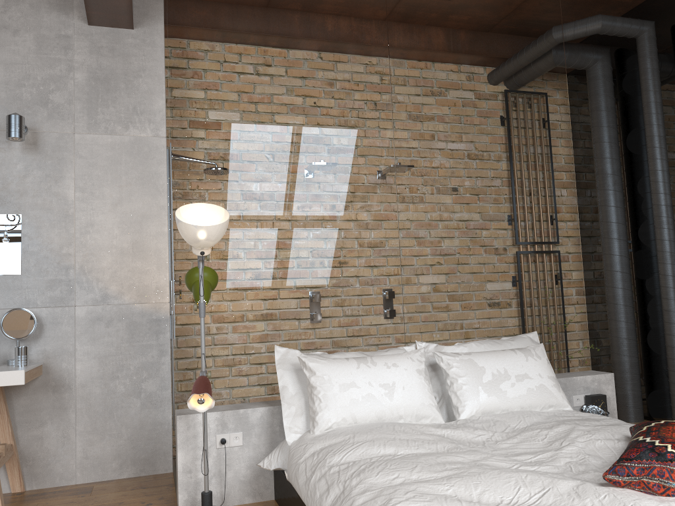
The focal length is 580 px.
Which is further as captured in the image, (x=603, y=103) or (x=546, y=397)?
(x=603, y=103)

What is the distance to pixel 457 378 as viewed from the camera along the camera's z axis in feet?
10.4

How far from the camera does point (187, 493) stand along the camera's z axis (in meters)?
3.03

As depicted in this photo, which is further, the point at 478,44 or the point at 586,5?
the point at 586,5

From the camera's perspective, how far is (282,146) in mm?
3587

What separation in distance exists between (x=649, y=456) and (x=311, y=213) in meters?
2.27

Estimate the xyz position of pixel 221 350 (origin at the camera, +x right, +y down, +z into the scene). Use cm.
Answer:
(-66, 56, 335)

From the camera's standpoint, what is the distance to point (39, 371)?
3549 mm

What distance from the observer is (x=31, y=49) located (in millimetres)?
3801

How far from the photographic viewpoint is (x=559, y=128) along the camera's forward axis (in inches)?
167

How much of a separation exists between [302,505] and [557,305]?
2.38m

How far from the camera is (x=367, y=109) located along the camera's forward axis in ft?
12.4

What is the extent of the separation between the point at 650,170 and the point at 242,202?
3071mm

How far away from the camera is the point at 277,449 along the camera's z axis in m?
3.01

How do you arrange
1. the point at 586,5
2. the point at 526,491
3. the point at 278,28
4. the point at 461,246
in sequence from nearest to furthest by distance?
1. the point at 526,491
2. the point at 278,28
3. the point at 461,246
4. the point at 586,5

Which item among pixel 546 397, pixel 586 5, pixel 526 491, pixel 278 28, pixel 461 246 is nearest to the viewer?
pixel 526 491

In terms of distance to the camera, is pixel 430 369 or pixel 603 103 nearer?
pixel 430 369

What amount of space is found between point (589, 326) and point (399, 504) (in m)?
4.09

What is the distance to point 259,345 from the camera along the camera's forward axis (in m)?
3.42

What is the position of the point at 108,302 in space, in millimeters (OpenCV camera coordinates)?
(-1483, 322, 3785)

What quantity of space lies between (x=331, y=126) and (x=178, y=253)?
4.06 feet

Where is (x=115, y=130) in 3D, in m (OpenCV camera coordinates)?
(-1.48, -0.82, 3.91)

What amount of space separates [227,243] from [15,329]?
1.39m
